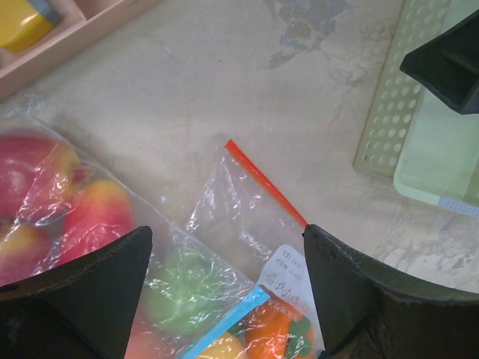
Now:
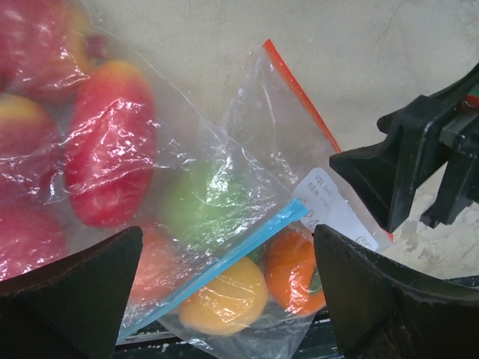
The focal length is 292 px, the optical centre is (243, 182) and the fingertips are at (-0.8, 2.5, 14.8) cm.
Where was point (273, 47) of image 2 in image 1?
[235, 145]
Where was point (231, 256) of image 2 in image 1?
[207, 339]
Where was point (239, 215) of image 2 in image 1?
[209, 306]
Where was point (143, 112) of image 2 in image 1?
[118, 231]
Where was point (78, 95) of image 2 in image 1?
[65, 224]
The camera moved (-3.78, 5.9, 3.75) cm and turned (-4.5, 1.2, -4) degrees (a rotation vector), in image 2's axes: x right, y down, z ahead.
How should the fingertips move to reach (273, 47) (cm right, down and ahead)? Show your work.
Same point in image 1: (235, 145)
Lens distortion: small
With the camera's turn undone = (235, 145) rotated by (4.5, -1.2, 4) degrees = (232, 121)
Parallax in y = 121 - 47 = 74 px
Pixels from centre = 121 - 182 = -61 px
Depth = (focal length · move down - pixels from centre · move ahead) / parallax = (292 · 5.9 - (-61) · 3.75) / 74 = (1722.8 - (-228.75)) / 74 = 1951.55 / 74 = 26.4 cm
Right of the camera = (x - centre x) · depth / focal length = (273 - 243) · 26.4 / 292 = 2.7 cm
Down from the camera = (y - centre y) · depth / focal length = (47 - 182) · 26.4 / 292 = -12.2 cm
Offset = (right, down, depth) - fingertips = (2.7, -12.2, 26.4) - (-0.8, 2.5, 14.8) = (3.5, -14.7, 11.6) cm
Would the fingertips close on that exact spot? no
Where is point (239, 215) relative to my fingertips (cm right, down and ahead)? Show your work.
Same point in image 1: (209, 306)
Lens distortion: small
With the camera's turn undone = (209, 306) rotated by (4.5, -1.2, 4) degrees = (196, 277)
Parallax in y = 277 - 215 = 62 px
Pixels from centre = 277 - 182 = 95 px
Depth = (focal length · move down - pixels from centre · move ahead) / parallax = (292 · 5.9 - 95 · 3.75) / 62 = (1722.8 - 356.25) / 62 = 1366.55 / 62 = 22.0 cm
Right of the camera = (x - centre x) · depth / focal length = (239 - 243) · 22.0 / 292 = -0.3 cm
Down from the camera = (y - centre y) · depth / focal length = (215 - 182) · 22.0 / 292 = 2.5 cm
Offset = (right, down, depth) - fingertips = (-0.3, 2.5, 22.0) - (-0.8, 2.5, 14.8) = (0.5, 0.0, 7.2) cm
Would the fingertips close on that exact spot? no
